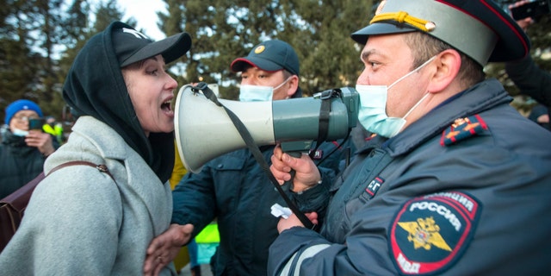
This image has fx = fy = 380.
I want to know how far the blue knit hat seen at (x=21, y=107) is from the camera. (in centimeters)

From the viewpoint of this photo, the blue knit hat seen at (x=21, y=107) is 203.6 centimeters away.

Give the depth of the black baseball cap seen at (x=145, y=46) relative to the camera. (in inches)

The depth of the black baseball cap seen at (x=145, y=46) is 33.9 inches.

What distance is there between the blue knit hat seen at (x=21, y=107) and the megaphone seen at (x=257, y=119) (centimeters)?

Between the blue knit hat seen at (x=21, y=107) and the megaphone seen at (x=257, y=119), the distance is 180.1 centimeters.

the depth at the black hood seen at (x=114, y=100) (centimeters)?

Seen from the camera, the black hood seen at (x=114, y=100) lies at a depth of 81.6 centimeters.

